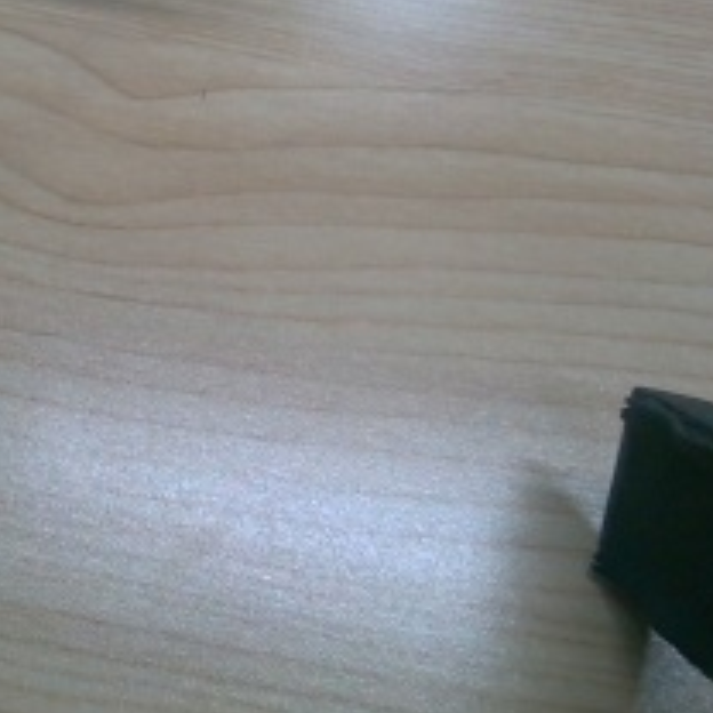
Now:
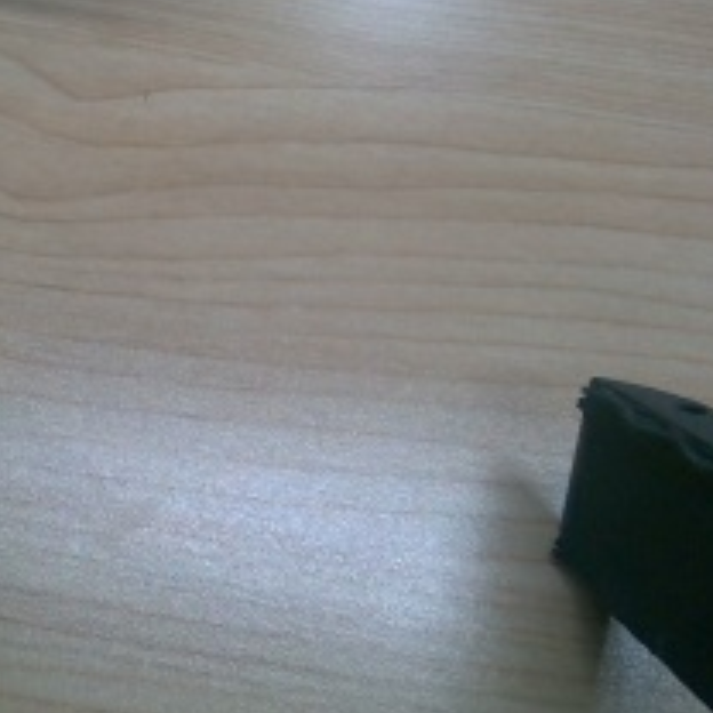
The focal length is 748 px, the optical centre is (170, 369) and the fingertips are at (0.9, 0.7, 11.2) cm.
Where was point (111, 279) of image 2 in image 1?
[172, 290]
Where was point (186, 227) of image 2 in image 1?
[249, 236]
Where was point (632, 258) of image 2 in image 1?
out of view
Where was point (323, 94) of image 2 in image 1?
[388, 96]
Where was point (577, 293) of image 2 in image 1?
[658, 312]
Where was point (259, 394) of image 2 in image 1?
[330, 414]
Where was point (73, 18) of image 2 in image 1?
[125, 12]
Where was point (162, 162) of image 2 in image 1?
[223, 166]
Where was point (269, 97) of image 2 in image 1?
[331, 99]
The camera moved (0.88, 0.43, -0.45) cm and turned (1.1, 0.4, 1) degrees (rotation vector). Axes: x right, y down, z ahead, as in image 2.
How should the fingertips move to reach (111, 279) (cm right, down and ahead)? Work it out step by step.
Same point in image 1: (172, 290)
Lens distortion: small
Corrected for the turn = (172, 290) rotated by (-1.1, -0.4, -1) degrees = (166, 305)
Shift in x = 166 - 111 = 55 px
Pixels from centre = 166 - 170 = -4 px
Depth = (focal length × move right - pixels from centre × move ahead) / shift = (748 × 0.88 - (-4) × (-0.45)) / 55 = (658.24 - 1.8) / 55 = 656.44 / 55 = 11.9 cm
Right of the camera = (x - centre x) × depth / focal length = (111 - 170) × 11.9 / 748 = -0.9 cm
Down from the camera = (y - centre y) × depth / focal length = (279 - 369) × 11.9 / 748 = -1.4 cm
Offset = (right, down, depth) - fingertips = (-0.9, -1.4, 11.9) - (0.9, 0.7, 11.2) = (-1.8, -2.1, 0.7) cm
Between the fingers? maybe
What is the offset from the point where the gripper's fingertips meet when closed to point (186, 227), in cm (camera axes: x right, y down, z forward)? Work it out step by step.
Same point in image 1: (249, 236)
Lens distortion: small
Corrected for the turn = (249, 236) rotated by (-1.1, -0.4, -1) degrees = (241, 250)
Shift in x = 241 - 186 = 55 px
Pixels from centre = 241 - 170 = 71 px
Depth = (focal length × move right - pixels from centre × move ahead) / shift = (748 × 0.88 - 71 × (-0.45)) / 55 = (658.24 - (-31.95)) / 55 = 690.19 / 55 = 12.5 cm
Right of the camera = (x - centre x) × depth / focal length = (186 - 170) × 12.5 / 748 = 0.3 cm
Down from the camera = (y - centre y) × depth / focal length = (227 - 369) × 12.5 / 748 = -2.4 cm
Offset = (right, down, depth) - fingertips = (0.3, -2.4, 12.5) - (0.9, 0.7, 11.2) = (-0.6, -3.1, 1.3) cm
Between the fingers? no
